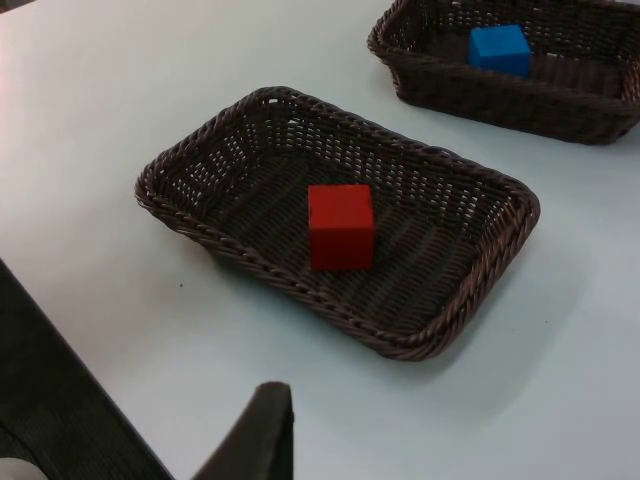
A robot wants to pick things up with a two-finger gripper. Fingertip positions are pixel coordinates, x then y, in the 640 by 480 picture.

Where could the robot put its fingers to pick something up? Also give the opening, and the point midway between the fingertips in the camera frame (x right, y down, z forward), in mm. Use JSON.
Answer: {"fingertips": [[297, 234], [384, 231]], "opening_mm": 71, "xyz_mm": [18, -20, 497]}

